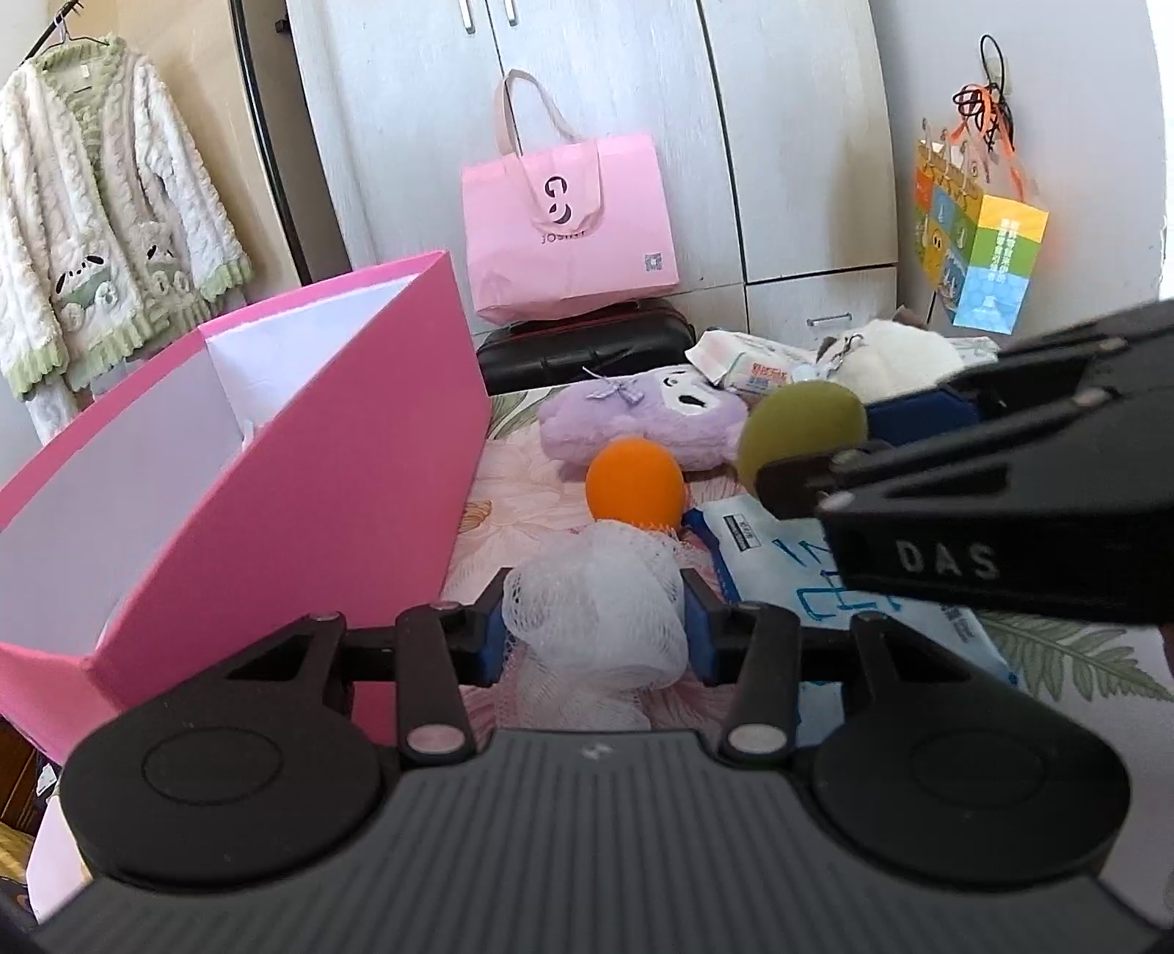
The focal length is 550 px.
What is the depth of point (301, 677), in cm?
7.2
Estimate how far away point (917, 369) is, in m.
0.188
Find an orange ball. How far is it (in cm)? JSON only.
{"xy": [633, 478], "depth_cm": 21.1}
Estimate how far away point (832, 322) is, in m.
1.015
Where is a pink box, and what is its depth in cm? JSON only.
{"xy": [250, 485], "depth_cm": 10.9}
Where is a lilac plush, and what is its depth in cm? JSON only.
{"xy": [674, 409], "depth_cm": 24.6}
